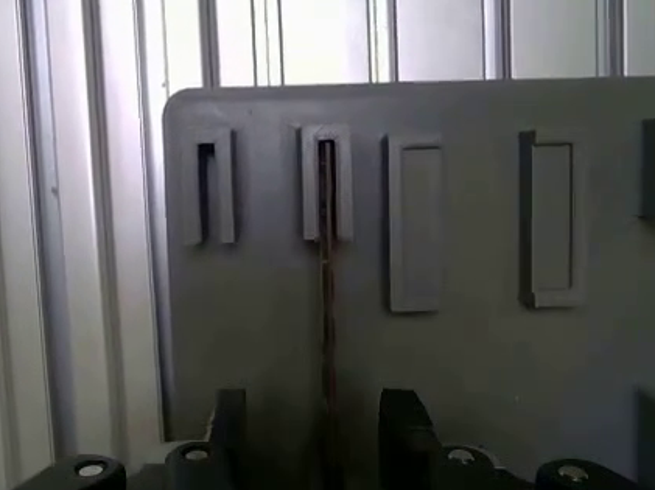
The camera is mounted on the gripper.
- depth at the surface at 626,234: 8.6 inches
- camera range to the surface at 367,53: 8.2 inches
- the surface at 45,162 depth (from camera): 8.0 inches
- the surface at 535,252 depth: 8.2 inches
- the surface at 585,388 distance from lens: 8.8 inches
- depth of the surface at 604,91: 8.3 inches
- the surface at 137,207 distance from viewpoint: 8.1 inches
